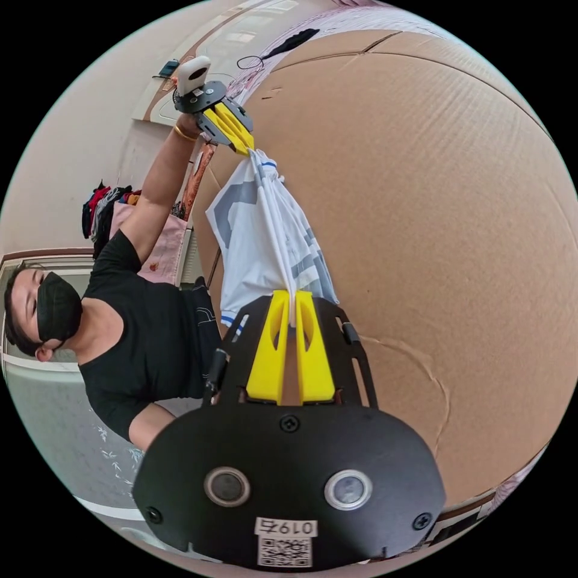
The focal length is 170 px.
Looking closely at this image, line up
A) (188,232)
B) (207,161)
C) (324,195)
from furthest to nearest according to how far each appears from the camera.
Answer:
(188,232)
(207,161)
(324,195)

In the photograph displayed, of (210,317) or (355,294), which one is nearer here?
(355,294)

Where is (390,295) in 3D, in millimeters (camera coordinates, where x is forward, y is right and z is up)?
(188, 125, -3)

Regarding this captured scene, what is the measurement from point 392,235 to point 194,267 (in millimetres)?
2238

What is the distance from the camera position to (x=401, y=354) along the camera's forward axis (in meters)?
0.174

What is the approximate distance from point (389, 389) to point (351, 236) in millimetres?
216

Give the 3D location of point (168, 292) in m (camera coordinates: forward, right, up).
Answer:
(0.596, -0.500, 0.004)

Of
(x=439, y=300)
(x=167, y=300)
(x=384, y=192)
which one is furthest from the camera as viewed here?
(x=167, y=300)

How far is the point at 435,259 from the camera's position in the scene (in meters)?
0.148

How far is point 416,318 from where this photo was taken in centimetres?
16.5

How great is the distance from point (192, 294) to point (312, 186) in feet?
2.191

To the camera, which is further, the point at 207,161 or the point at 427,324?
the point at 207,161

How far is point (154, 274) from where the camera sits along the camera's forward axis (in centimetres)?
176.0

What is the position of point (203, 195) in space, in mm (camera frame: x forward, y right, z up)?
(751, -464, 522)

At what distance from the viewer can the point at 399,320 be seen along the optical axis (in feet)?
0.587

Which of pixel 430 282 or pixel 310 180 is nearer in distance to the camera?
pixel 430 282

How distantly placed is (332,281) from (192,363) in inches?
24.50

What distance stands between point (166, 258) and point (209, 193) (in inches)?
63.65

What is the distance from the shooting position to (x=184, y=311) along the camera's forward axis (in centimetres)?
61.8

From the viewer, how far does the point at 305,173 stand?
0.918 ft

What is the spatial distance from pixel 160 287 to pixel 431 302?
2.694 feet

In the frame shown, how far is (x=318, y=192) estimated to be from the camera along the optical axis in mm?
261

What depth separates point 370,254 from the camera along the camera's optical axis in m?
0.206
